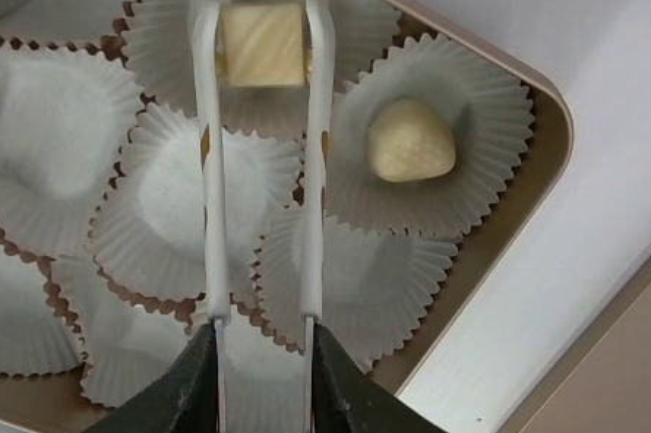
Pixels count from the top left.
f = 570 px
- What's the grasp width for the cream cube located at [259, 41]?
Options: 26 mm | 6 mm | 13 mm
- 26 mm
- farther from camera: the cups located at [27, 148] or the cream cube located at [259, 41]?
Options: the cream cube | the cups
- the cups
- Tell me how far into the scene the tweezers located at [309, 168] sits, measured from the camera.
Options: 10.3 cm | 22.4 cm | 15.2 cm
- 15.2 cm
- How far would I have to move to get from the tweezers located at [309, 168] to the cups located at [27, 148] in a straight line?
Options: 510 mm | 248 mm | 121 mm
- 121 mm
